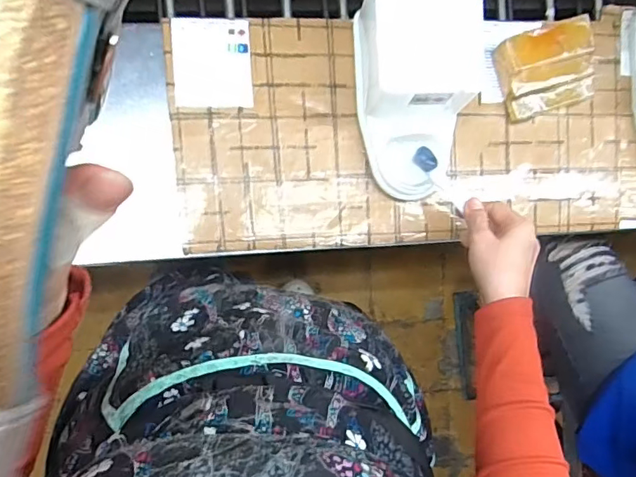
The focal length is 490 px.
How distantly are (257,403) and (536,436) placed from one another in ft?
0.789

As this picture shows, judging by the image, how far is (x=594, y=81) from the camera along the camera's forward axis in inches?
22.34

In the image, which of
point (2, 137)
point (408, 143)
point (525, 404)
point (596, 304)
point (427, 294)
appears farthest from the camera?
point (427, 294)

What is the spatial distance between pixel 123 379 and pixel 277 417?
142mm

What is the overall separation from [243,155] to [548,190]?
1.124 feet

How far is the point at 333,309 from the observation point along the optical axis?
0.466 meters

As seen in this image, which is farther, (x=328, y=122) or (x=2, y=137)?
(x=328, y=122)

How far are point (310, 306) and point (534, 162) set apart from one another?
312 millimetres

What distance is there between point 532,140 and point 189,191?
38.3 centimetres

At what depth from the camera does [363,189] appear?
0.545m

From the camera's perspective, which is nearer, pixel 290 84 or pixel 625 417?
pixel 290 84

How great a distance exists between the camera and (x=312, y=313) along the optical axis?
0.445 metres

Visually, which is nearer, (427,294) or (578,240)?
(578,240)

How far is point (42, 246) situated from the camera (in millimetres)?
120

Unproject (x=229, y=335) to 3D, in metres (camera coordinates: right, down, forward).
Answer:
(-0.066, 0.075, 0.372)

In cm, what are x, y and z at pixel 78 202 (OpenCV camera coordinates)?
(-7.0, -0.9, 15.5)

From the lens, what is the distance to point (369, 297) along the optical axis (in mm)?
1332

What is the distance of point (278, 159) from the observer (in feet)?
1.777

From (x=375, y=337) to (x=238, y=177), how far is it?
0.221 m

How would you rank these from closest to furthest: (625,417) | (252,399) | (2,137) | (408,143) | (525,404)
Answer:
(2,137) → (252,399) → (525,404) → (408,143) → (625,417)

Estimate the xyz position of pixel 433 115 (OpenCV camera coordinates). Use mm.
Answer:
(115, -119, 502)

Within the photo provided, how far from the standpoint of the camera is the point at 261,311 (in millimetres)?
413

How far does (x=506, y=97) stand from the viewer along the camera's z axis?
554 mm
